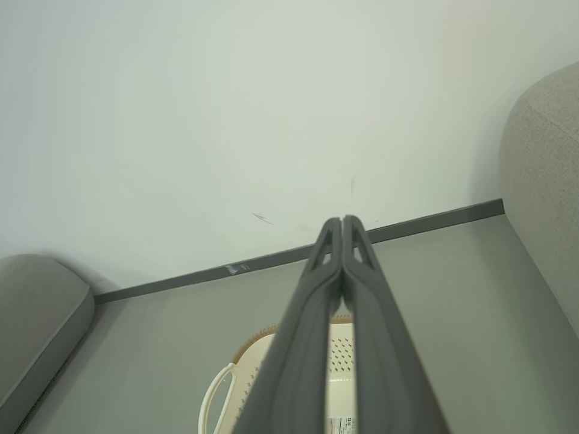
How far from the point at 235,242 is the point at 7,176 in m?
0.641

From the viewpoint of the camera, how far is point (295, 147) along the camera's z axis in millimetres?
616

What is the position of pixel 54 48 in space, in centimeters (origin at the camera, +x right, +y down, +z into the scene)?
(-43.5, -31.3, 58.0)

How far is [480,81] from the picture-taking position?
1.473ft

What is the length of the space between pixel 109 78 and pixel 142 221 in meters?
0.395

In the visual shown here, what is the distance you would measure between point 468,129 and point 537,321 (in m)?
0.349

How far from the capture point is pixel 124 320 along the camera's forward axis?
1031 mm

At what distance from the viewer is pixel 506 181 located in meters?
0.424

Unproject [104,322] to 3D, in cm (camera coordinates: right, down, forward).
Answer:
(-62.6, 36.2, 108.1)

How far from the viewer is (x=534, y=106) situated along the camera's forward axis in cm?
33.3

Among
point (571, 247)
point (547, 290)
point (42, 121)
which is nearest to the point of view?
point (571, 247)

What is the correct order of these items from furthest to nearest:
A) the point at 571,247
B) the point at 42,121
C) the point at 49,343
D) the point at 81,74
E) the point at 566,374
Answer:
1. the point at 49,343
2. the point at 42,121
3. the point at 81,74
4. the point at 566,374
5. the point at 571,247

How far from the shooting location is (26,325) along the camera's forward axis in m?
0.827

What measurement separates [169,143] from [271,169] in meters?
0.227

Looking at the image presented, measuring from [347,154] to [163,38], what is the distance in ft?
1.264

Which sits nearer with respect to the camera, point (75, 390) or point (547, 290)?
point (547, 290)

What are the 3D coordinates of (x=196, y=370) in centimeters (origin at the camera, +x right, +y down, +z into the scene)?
(-21.2, 35.7, 71.6)

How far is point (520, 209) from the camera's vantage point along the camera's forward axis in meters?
0.386

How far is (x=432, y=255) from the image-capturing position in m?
0.620

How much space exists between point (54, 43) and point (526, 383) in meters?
0.971

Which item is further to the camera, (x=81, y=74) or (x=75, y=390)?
(x=75, y=390)

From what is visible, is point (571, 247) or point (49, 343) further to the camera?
point (49, 343)

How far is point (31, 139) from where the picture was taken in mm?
756
